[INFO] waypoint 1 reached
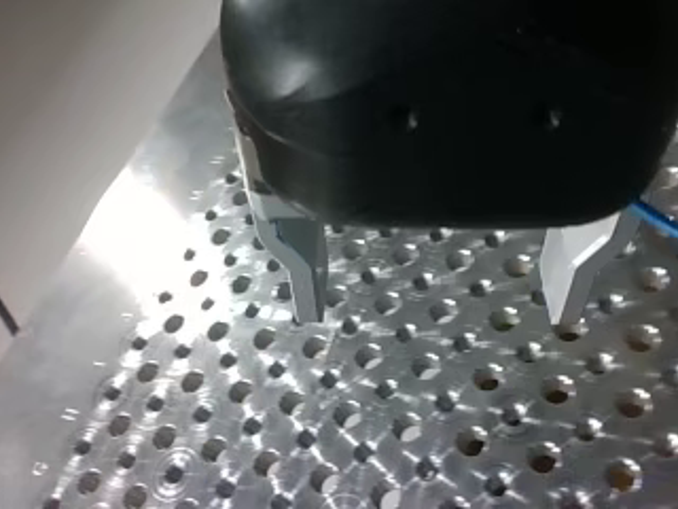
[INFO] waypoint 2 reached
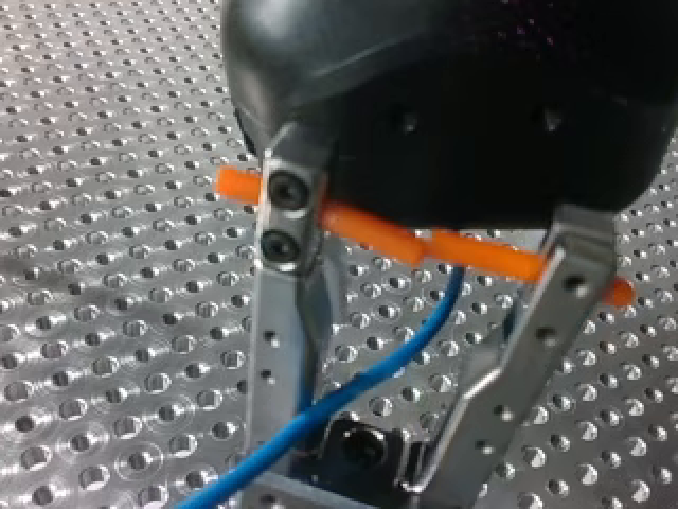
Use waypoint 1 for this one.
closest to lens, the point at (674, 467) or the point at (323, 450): the point at (674, 467)
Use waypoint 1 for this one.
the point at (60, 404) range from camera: 24.1 cm
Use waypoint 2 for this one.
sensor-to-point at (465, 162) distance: 8.4 cm
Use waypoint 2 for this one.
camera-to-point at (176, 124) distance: 37.1 cm
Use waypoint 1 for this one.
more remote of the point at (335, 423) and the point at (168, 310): the point at (168, 310)
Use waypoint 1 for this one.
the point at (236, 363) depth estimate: 22.3 cm
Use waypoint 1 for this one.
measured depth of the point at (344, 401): 20.0 cm
